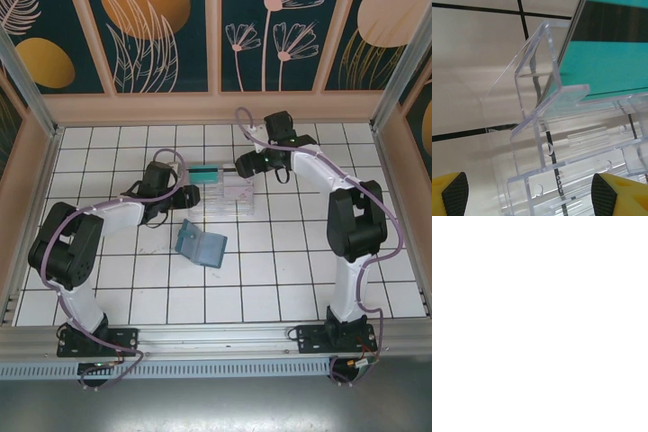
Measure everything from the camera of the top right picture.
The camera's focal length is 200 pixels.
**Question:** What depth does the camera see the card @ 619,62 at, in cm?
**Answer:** About 8.3 cm.

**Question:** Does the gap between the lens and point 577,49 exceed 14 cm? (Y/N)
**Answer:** N

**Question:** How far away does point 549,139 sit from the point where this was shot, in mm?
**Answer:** About 165 mm.

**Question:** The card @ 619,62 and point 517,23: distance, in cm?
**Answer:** The distance is about 12.2 cm.

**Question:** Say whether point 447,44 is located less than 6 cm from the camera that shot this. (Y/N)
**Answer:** N

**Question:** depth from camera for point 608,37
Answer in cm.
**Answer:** 7.0 cm or so.

